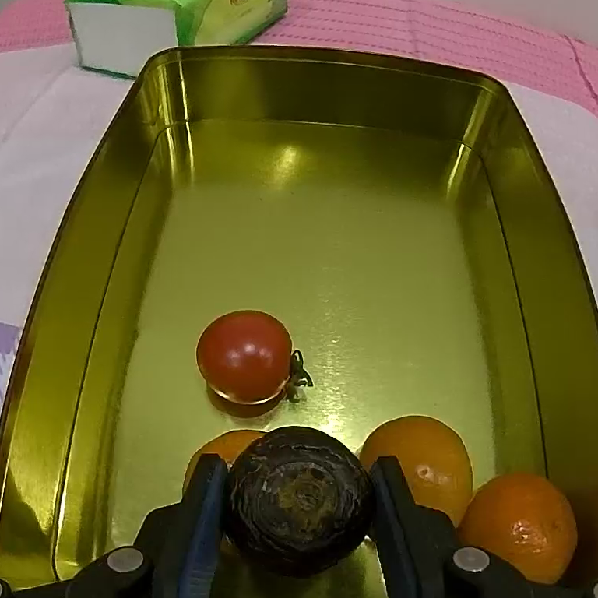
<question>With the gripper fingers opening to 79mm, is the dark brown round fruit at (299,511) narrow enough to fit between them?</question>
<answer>yes</answer>
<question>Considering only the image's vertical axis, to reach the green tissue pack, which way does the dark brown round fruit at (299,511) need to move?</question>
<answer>up</answer>
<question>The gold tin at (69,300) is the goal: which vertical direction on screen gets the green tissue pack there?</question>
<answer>down</answer>
